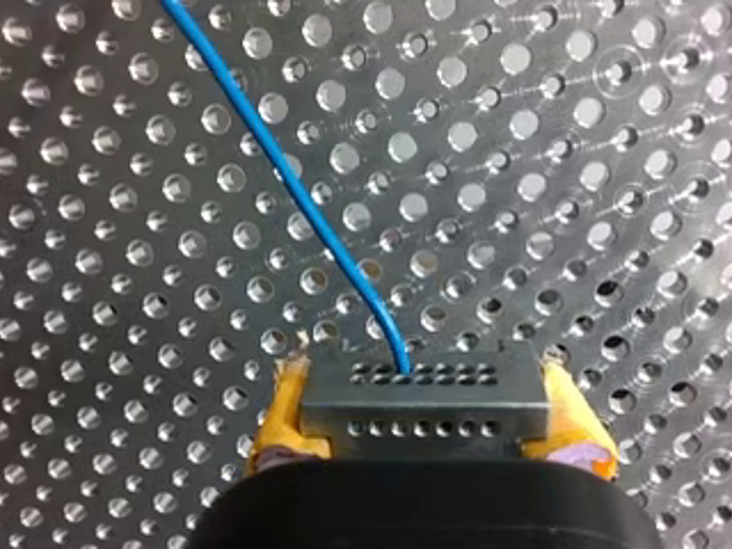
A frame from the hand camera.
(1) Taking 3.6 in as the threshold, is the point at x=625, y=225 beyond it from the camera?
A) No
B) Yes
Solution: B)
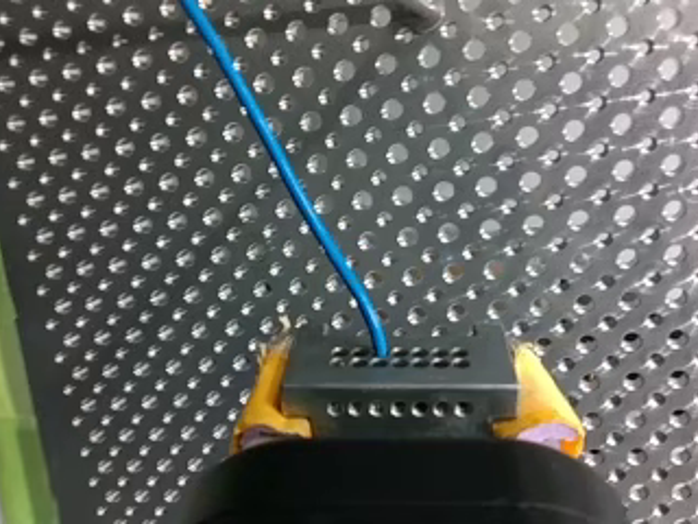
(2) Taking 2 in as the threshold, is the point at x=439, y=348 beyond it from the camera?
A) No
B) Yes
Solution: B)
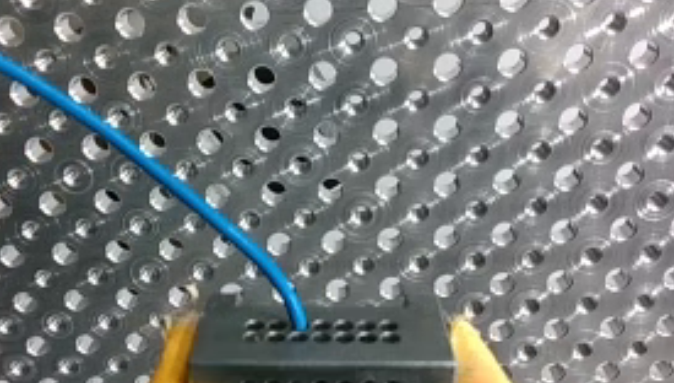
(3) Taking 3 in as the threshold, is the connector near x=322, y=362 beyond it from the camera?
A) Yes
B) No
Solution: A)
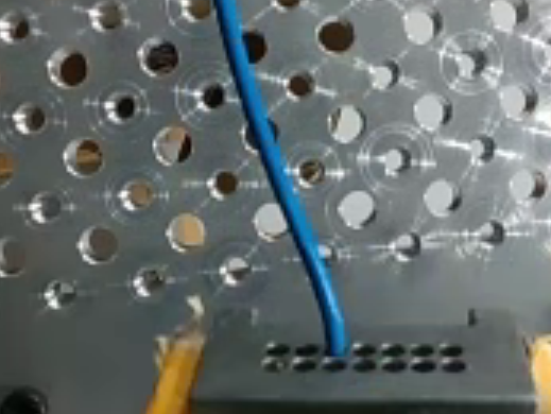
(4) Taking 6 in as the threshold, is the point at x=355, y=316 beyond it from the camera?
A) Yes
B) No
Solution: A)
